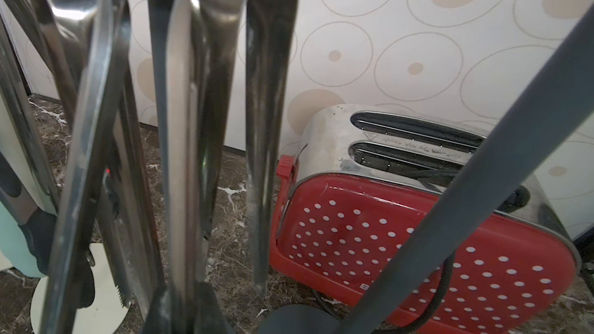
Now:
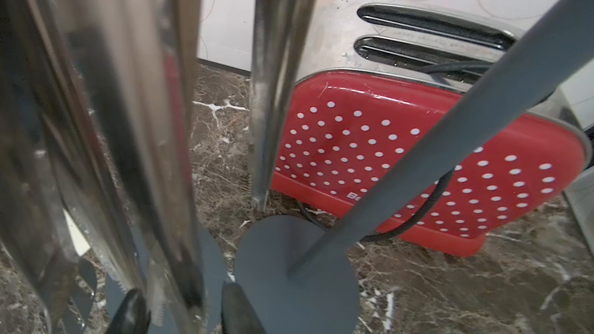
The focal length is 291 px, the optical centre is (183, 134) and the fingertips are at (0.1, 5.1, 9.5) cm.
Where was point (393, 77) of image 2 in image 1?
[384, 181]
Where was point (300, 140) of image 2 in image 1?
[309, 232]
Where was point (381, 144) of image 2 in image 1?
[383, 240]
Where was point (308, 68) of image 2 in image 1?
[309, 169]
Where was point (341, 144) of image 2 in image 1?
[346, 238]
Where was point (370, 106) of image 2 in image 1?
[367, 206]
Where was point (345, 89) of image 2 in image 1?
[344, 189]
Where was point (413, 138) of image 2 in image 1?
[409, 236]
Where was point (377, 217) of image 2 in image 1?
[383, 310]
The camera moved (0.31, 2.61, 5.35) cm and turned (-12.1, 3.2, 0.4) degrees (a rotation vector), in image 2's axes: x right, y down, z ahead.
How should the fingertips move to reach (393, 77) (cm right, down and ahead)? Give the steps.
Same point in image 1: (384, 181)
Lens distortion: small, but non-square pixels can throw off triangulation
Depth by eye ~ 25.2 cm
Right of the camera ~ 18.2 cm
Down from the camera ~ -4.6 cm
From the fingertips = (right, down, depth) - fingertips = (18.2, -4.6, 25.2) - (0.1, 5.1, 9.5) = (18.1, -9.7, 15.7) cm
Between the fingers? no
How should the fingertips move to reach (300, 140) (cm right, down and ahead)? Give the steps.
Same point in image 1: (309, 232)
Lens distortion: small, but non-square pixels can throw off triangulation
Depth by eye ~ 31.9 cm
Right of the camera = (x - centre x) * depth / focal length = (300 - 183) * 31.9 / 291 = 12.8 cm
Down from the camera = (y - centre y) * depth / focal length = (140 - 134) * 31.9 / 291 = 0.7 cm
From the fingertips = (right, down, depth) - fingertips = (12.8, 0.7, 31.9) - (0.1, 5.1, 9.5) = (12.7, -4.4, 22.4) cm
Between the fingers? no
